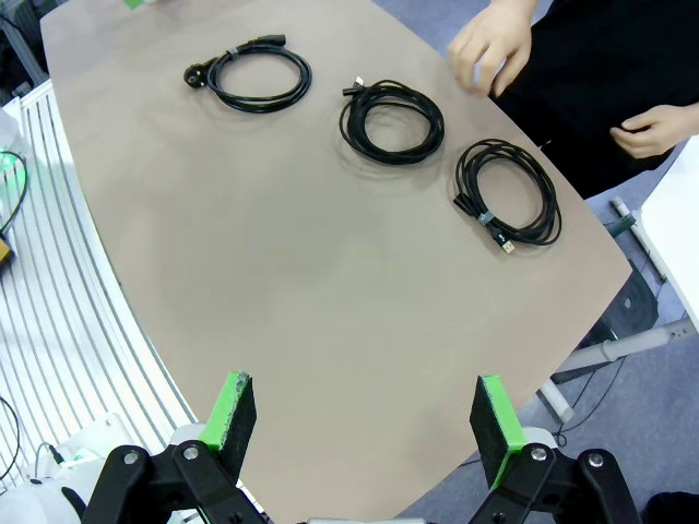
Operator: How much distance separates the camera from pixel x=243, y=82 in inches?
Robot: 20.9 inches
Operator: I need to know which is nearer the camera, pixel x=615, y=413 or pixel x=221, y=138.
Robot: pixel x=221, y=138
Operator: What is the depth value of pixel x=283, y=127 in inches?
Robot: 20.1 inches
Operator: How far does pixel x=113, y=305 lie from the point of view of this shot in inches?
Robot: 21.4 inches
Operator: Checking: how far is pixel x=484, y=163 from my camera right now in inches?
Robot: 20.4 inches
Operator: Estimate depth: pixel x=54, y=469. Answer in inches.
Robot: 16.4 inches
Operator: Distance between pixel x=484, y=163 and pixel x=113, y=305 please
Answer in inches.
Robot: 23.7 inches
